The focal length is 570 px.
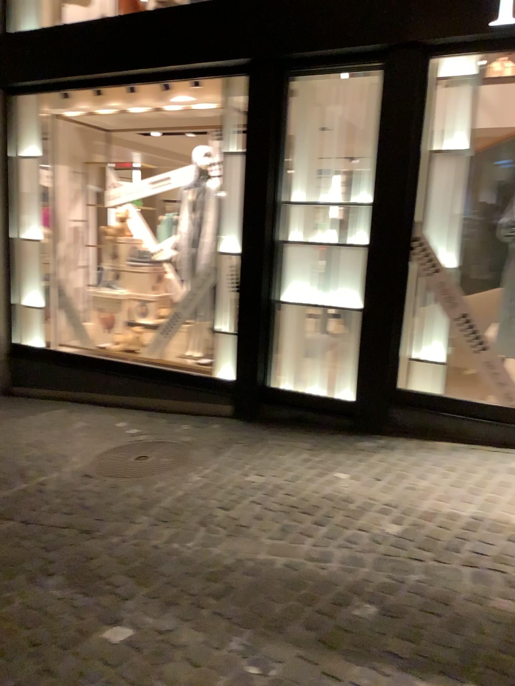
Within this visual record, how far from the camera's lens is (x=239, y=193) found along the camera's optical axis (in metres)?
4.38

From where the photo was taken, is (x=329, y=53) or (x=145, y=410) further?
(x=145, y=410)

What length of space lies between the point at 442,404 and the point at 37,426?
3166 millimetres

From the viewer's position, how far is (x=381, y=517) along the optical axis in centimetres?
292

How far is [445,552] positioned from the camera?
2578 millimetres

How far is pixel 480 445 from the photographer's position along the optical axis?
3.84 meters

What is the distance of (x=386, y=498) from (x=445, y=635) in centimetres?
113

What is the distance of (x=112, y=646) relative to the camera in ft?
6.48

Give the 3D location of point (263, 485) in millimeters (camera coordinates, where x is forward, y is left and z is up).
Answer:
(3381, -38, -886)

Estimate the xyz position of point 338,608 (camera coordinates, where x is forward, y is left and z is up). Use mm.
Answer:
(2186, -312, -1045)

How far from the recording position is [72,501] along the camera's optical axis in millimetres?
3258

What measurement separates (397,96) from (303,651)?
336 cm

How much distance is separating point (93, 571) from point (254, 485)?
1.15 meters

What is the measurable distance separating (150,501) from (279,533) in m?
0.82

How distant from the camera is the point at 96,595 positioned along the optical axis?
2285 mm

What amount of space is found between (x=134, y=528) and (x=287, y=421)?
1.78m

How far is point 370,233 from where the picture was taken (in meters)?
3.99

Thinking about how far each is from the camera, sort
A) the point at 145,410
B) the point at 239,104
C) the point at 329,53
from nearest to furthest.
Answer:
the point at 329,53 → the point at 239,104 → the point at 145,410

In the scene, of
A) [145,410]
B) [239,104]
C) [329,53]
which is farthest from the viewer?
[145,410]

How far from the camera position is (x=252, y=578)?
2.41m

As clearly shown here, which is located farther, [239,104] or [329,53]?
[239,104]

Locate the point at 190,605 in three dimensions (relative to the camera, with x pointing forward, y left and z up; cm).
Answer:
(221, 26, -105)
